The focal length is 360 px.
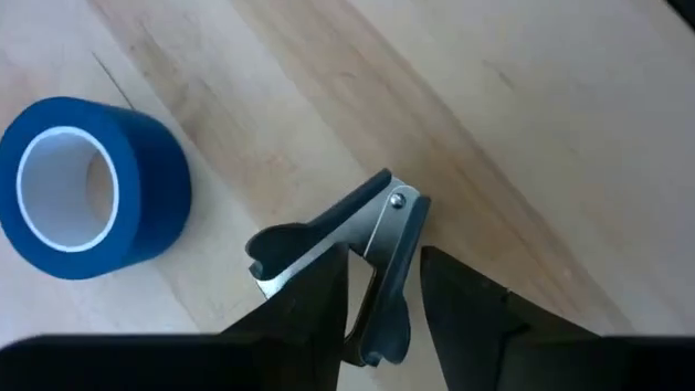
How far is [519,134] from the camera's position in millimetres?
109

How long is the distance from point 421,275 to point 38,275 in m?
0.165

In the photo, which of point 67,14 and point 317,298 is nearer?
point 317,298

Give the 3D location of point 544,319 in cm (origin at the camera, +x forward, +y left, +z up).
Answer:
(6.2, -3.5, -2.2)

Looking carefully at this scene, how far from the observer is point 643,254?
0.343 ft

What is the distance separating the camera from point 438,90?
11.3 cm

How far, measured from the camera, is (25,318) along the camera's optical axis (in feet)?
0.520

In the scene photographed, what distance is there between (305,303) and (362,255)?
3.2cm

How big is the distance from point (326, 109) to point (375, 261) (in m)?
0.054

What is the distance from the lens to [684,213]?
10.1 centimetres

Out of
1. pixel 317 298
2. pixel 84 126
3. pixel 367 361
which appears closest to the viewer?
pixel 317 298

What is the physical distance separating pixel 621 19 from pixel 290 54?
0.100m

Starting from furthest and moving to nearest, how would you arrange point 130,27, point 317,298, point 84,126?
point 130,27, point 84,126, point 317,298

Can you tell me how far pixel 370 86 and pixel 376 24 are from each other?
0.020 metres

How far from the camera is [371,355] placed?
9.4cm

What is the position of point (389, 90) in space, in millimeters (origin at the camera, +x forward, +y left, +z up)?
(116, -14, 34)

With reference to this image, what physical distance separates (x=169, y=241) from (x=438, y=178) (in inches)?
3.94

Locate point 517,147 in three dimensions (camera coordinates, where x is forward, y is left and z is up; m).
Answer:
(0.109, -0.053, 0.015)

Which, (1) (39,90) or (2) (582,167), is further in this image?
(1) (39,90)

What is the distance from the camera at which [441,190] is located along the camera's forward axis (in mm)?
115

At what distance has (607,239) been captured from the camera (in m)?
0.106

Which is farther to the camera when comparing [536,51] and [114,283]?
[114,283]

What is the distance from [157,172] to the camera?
11.9 cm
